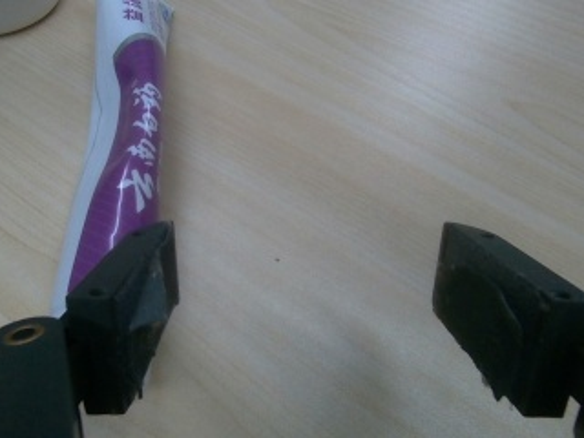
Question: The surface at (104, 75) vs the toothpaste tube near (123, 172), which is nearer the lens?
Answer: the toothpaste tube near (123, 172)

Question: Need depth of the surface at (466, 395) from the camera.
Answer: 12.9cm

Question: Is the surface at (506, 112) more remote from the camera than the surface at (342, 333)? (Y/N)
Answer: Y

Question: Check whether the distance from the camera to the surface at (208, 413) exceeds 9cm. (Y/N)
Answer: Y

Question: Q: distance between the surface at (442, 50) and the toothpaste tube near (123, 172)?
Answer: 17.6cm

Question: Give the depth of the surface at (62, 219) relative to the camera.
Answer: 14.8cm

Question: So how far away from us is the surface at (442, 50) in this picture?
Answer: 21.2cm

